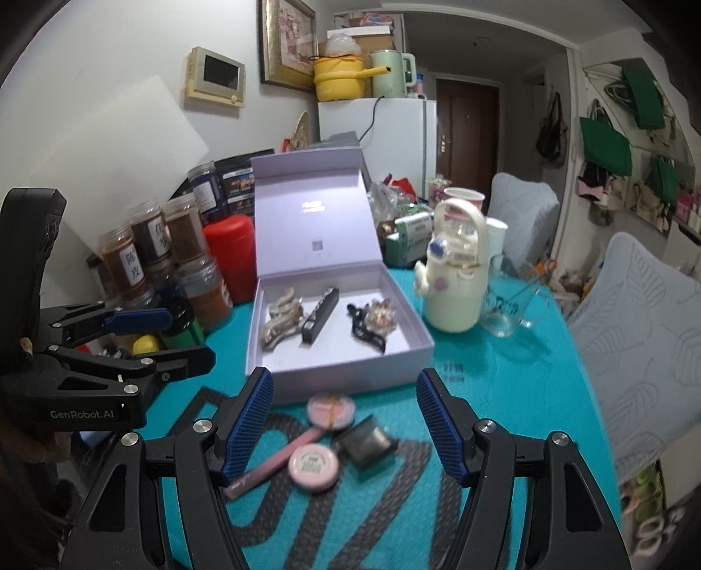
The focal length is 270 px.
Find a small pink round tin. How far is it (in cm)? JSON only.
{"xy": [313, 466], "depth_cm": 22.1}
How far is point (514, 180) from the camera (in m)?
0.743
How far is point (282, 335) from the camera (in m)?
0.407
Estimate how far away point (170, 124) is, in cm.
37.0
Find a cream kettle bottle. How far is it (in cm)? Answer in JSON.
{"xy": [456, 280], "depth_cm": 33.7}
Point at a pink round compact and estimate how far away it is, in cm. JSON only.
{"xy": [330, 409], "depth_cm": 28.1}
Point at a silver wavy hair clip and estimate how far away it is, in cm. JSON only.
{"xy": [281, 321], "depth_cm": 38.8}
